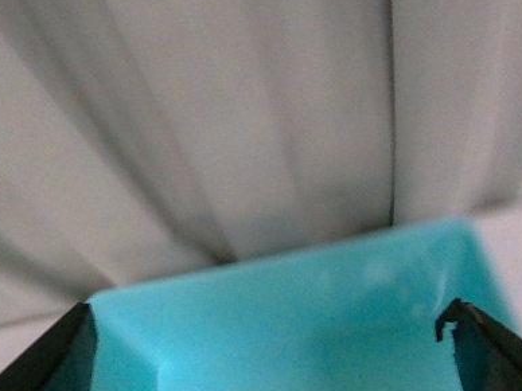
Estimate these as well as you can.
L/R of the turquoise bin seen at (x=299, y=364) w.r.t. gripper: Right
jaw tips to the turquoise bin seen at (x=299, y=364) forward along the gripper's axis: 0.188 meters
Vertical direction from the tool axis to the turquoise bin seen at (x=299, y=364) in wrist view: Down
